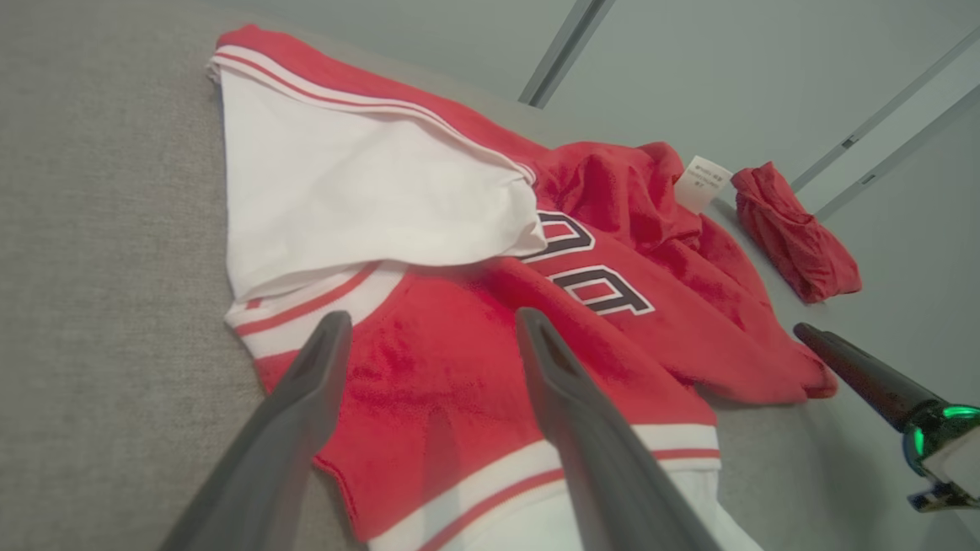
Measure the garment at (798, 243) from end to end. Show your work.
Physical size ≈ 15.2 cm
Edges: (740, 171), (839, 293)
Size in pixels = sqrt((839 - 740)^2 + (293 - 171)^2) = 157 px
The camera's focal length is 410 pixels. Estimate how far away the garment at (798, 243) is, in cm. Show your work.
Distance from the camera = focal length * physical size / size in pixels = 410 * 15.2 / 157 = 39.7 cm
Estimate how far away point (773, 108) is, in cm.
89.2
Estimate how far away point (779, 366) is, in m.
0.222
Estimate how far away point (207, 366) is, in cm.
11.6
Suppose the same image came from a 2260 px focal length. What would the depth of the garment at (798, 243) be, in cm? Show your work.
Distance from the camera = focal length * physical size / size in pixels = 2260 * 15.2 / 157 = 218.8 cm
